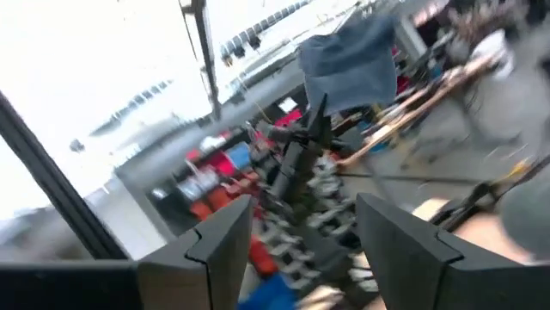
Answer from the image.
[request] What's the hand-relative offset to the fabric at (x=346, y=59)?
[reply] 9.9 cm to the right / 4.6 cm up / 36.0 cm forward
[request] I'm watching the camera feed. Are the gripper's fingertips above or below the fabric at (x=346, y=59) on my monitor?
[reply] below
